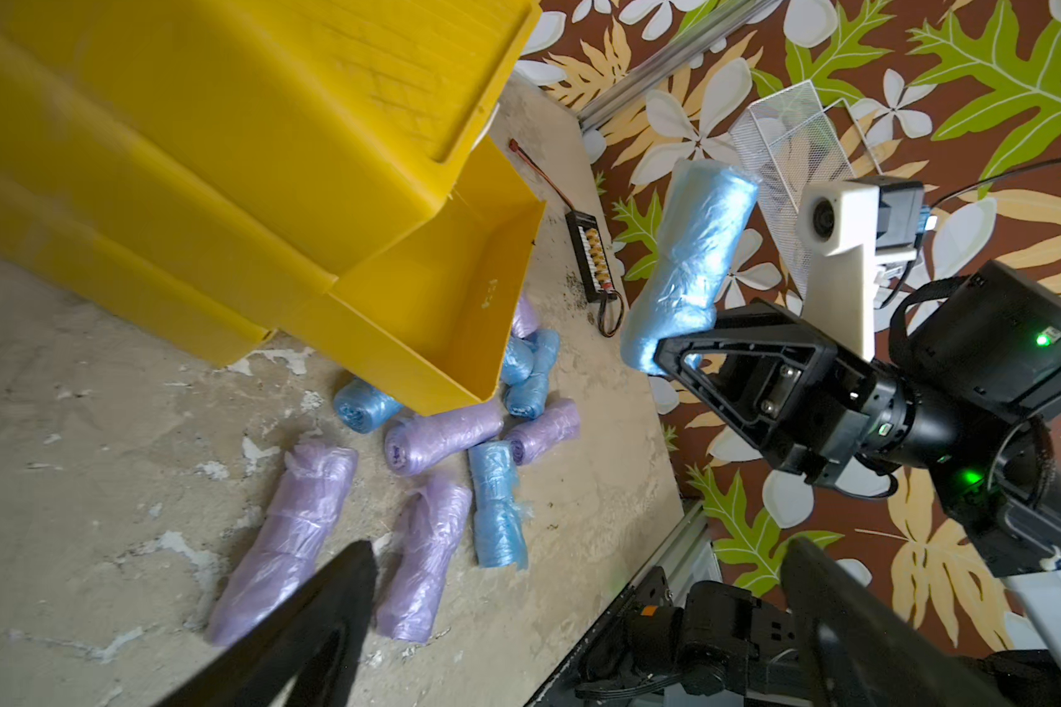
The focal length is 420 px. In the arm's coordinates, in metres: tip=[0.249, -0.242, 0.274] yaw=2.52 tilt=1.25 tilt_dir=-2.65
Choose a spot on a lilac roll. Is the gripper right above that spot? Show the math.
Lilac roll: pixel (405, 615)
Where the gripper would land: (204, 586)
Gap right in the image: about 0.109 m
Gap up in the image: about -0.014 m
Image right, in the arm's axes = (cos(yaw), sin(yaw)) = (cos(2.52), sin(2.52)) = (-0.813, 0.582)
Image up, in the arm's axes = (-sin(yaw), cos(yaw)) = (-0.582, -0.813)
Move = gap right * image right + gap up * image up = 0.109 * (-0.813, 0.582) + (-0.014) * (-0.582, -0.813) = (-0.080, 0.075) m
Goal = tip + move = (0.249, -0.242) + (-0.080, 0.075) = (0.169, -0.167) m
Distance to move = sqrt((-0.080)^2 + 0.075^2) = 0.110 m
Lined up (within 0.02 m)? 0.110 >= 0.02, so no
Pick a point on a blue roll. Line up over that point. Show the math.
Blue roll: pixel (711, 190)
Where the gripper would land: (204, 586)
Gap right in the image: about 0.060 m
Gap up in the image: about 0.149 m
Image right, in the arm's axes = (cos(yaw), sin(yaw)) = (cos(2.52), sin(2.52)) = (-0.813, 0.582)
Image up, in the arm's axes = (-sin(yaw), cos(yaw)) = (-0.582, -0.813)
Move = gap right * image right + gap up * image up = 0.060 * (-0.813, 0.582) + 0.149 * (-0.582, -0.813) = (-0.135, -0.086) m
Goal = tip + move = (0.249, -0.242) + (-0.135, -0.086) = (0.114, -0.328) m
Distance to move = sqrt((-0.135)^2 + (-0.086)^2) = 0.160 m
Lined up before the move (within 0.02 m)? 0.160 >= 0.02, so no
